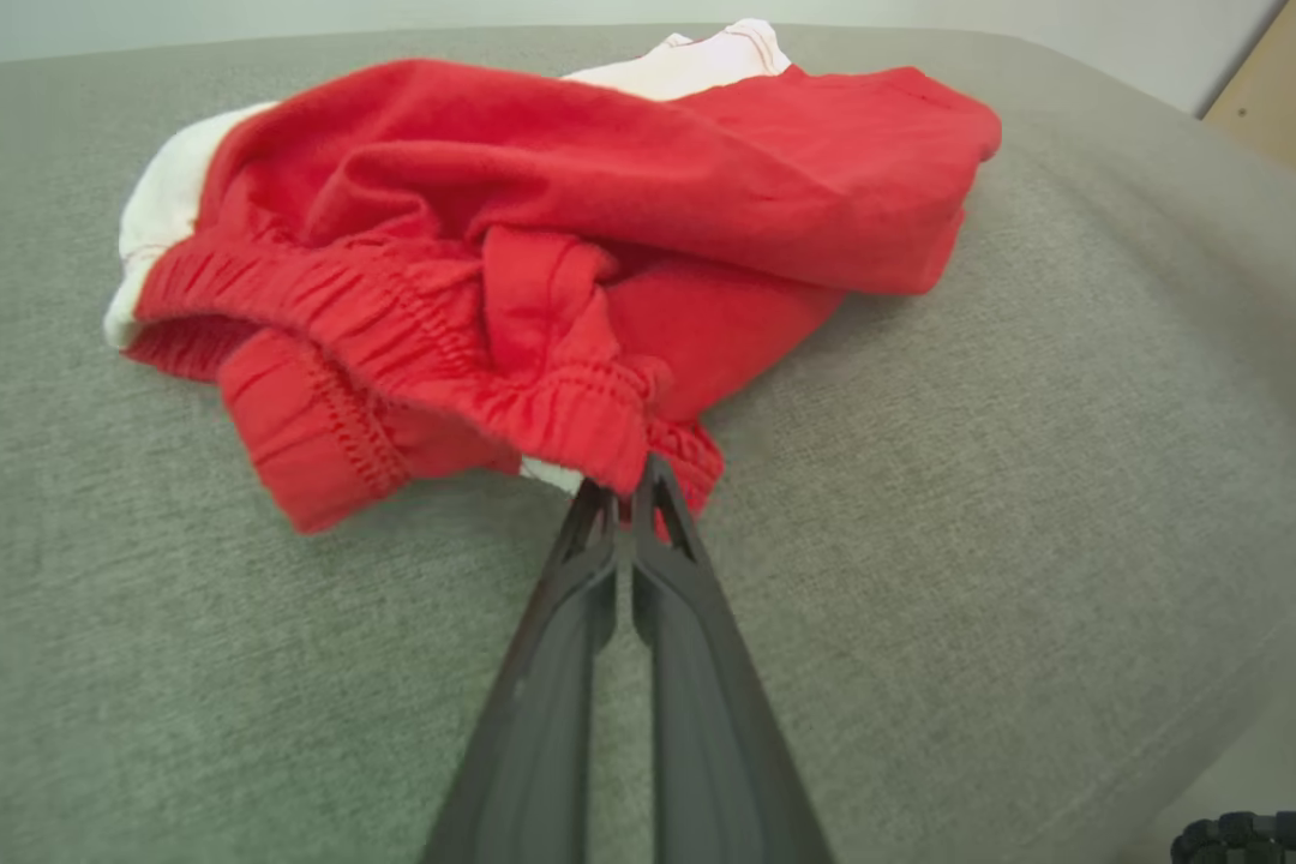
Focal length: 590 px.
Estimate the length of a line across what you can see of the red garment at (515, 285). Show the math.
Actual span: about 20.4 cm
Endpoints: (137, 309), (945, 259)
Apparent span = sqrt((945 - 137)^2 + (309 - 259)^2) = 810 px
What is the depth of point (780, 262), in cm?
13.6
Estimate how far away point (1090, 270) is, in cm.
22.8
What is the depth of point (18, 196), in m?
0.17
